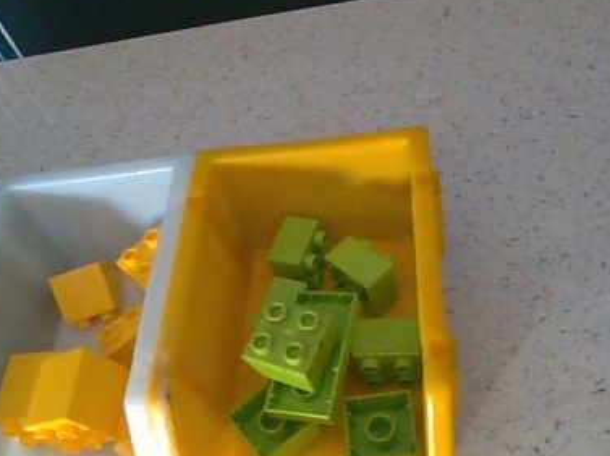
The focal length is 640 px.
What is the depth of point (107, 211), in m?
0.360
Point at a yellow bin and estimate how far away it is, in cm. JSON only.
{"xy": [368, 186], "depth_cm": 33.8}
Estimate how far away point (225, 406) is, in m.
0.307
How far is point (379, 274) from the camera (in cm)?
31.9
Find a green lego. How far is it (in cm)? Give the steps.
Position in the image: (364, 272)
Opposite edges: (332, 250), (395, 298)
Span in the image = sqrt((395 - 332)**2 + (298 - 250)**2) = 79 px
True span ~ 4.2 cm
Depth = focal length * true span / span in the image = 640 * 4.2 / 79 = 34.0 cm
